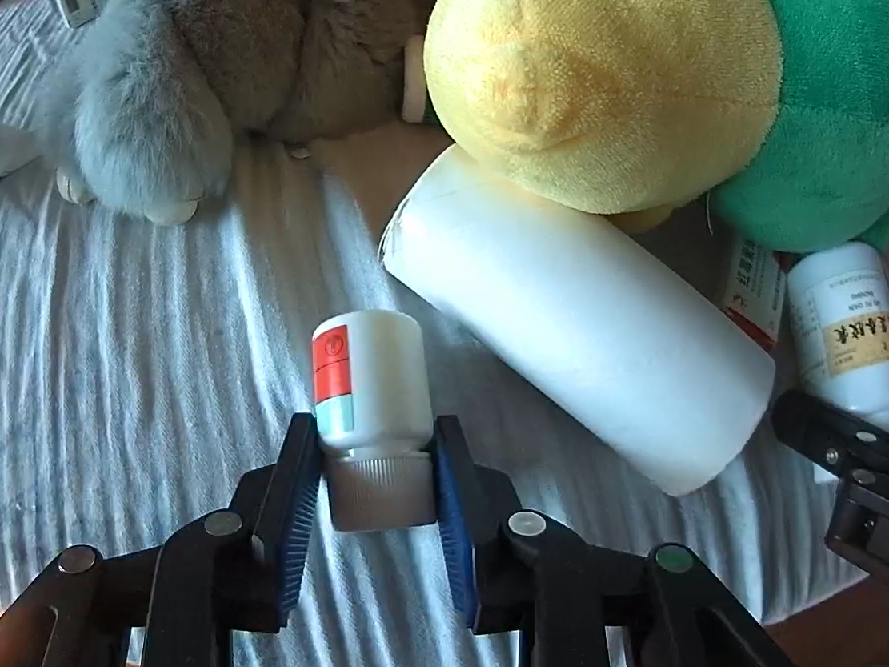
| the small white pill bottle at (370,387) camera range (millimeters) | 106 |
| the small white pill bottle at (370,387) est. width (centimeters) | 2.6 |
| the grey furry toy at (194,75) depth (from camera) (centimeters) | 12.1 |
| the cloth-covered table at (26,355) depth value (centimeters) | 13.5 |
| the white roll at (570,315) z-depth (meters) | 0.104 |
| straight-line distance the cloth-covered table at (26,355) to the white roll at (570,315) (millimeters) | 164 |
